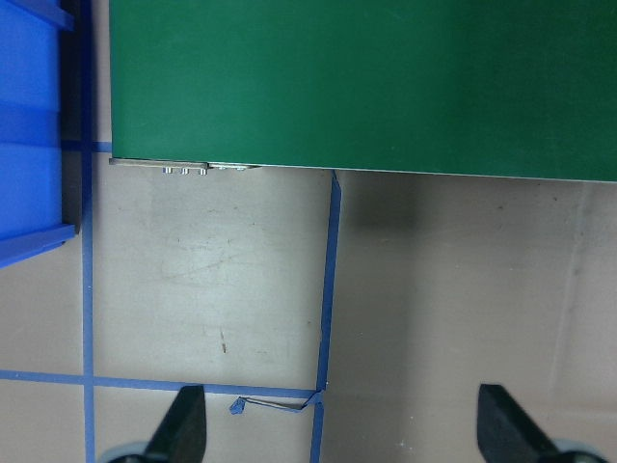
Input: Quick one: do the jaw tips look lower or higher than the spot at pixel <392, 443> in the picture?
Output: higher
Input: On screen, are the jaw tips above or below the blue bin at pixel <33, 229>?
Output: below
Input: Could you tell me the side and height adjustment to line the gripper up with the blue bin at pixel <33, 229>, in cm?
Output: left 25 and up 4
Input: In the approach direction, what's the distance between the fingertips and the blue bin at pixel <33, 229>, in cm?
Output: 23
